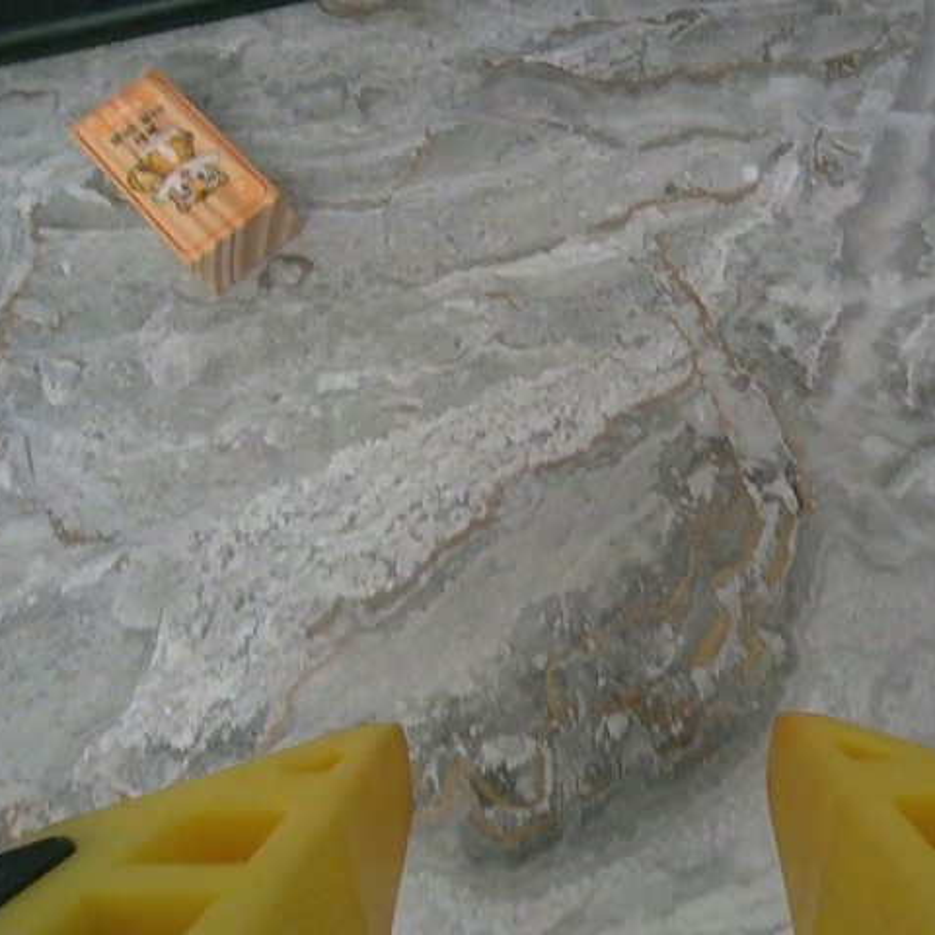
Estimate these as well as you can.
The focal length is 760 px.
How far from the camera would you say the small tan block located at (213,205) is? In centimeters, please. 18.9
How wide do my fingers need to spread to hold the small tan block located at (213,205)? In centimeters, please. 2.8
